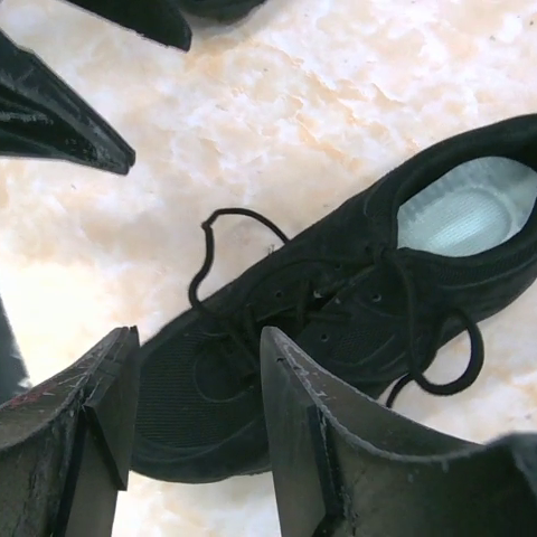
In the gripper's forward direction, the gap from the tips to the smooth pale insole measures 4.3 inches.
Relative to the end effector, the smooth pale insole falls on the right.
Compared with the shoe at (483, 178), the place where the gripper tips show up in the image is lower.
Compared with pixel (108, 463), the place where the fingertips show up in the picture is higher.
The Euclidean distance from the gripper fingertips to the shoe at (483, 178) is 7.8 inches.
